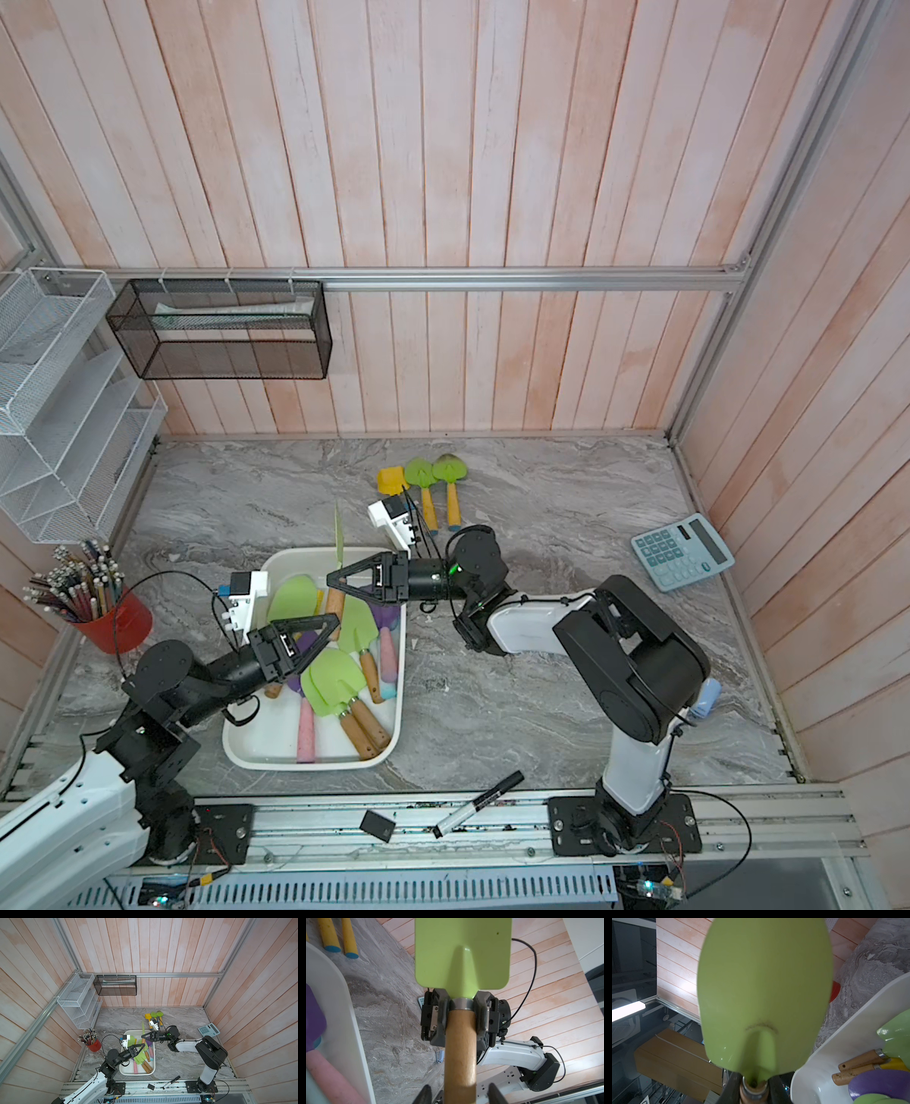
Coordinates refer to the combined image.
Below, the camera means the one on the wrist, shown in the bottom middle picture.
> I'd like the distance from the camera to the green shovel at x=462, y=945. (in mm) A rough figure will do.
It's roughly 88mm from the lens.
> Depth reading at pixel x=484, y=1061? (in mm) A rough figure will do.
328mm from the camera.
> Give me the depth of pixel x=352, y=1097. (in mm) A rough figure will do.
162mm.
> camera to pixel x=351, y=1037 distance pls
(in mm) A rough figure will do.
Estimated at 192mm.
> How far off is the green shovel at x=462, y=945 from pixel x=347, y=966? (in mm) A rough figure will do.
It comes to 349mm.
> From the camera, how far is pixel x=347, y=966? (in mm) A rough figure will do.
Looks like 314mm.
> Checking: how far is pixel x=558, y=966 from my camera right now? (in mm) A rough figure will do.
It's 709mm away.
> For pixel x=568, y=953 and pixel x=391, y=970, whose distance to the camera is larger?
pixel x=568, y=953
